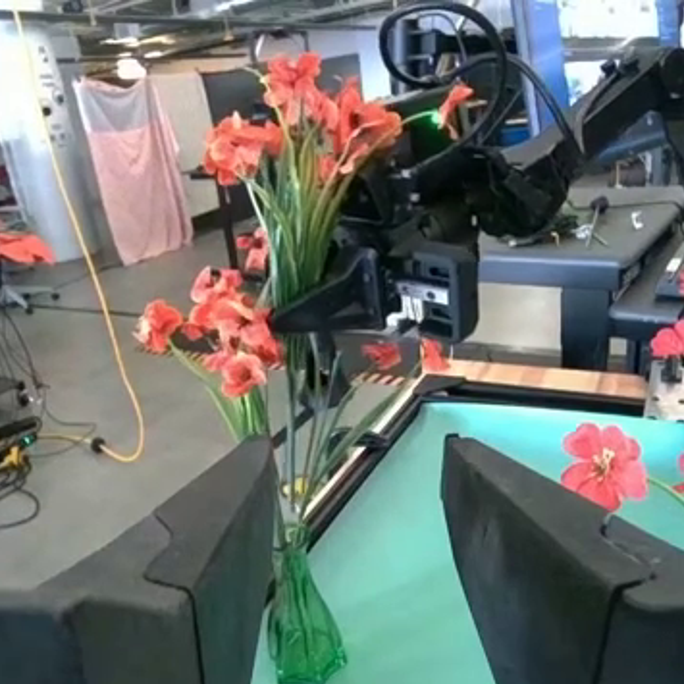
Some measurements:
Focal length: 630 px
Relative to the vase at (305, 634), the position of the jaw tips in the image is higher.
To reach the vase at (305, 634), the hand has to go left.
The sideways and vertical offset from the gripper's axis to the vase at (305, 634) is 0.010 metres to the left and 0.319 metres down.
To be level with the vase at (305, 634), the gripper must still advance 0.286 metres.
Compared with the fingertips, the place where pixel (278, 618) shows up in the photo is lower.
